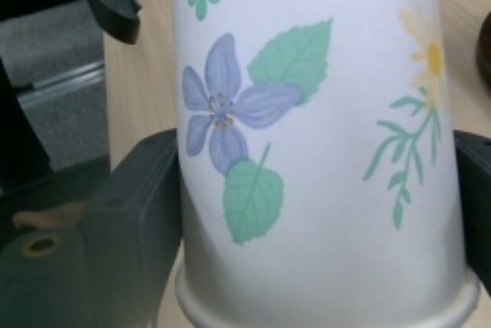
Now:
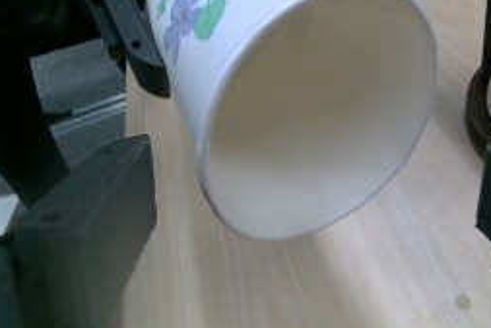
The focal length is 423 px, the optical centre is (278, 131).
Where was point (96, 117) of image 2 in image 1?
[58, 91]
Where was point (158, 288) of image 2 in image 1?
hidden
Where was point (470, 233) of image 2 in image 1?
out of view
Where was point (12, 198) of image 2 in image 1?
out of view
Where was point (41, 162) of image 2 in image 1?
[6, 128]
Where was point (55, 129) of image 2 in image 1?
[15, 103]
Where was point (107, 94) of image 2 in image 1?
[70, 66]
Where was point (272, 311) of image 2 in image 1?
hidden
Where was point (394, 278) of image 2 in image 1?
hidden
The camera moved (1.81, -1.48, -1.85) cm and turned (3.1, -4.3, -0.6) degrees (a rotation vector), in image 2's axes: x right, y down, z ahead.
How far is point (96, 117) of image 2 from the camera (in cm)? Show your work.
Match in image 1: (58, 91)
Lens distortion: small
With the camera's turn undone = (58, 91) rotated by (-3.1, 4.3, 0.6) degrees = (98, 113)
Parallax in y = 113 − 117 = -4 px, too small to triangulate
Depth by eye ≈ 138.1 cm
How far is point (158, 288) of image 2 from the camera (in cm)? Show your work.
Match in image 1: hidden, so can't triangulate
Depth by eye ≈ 20.8 cm
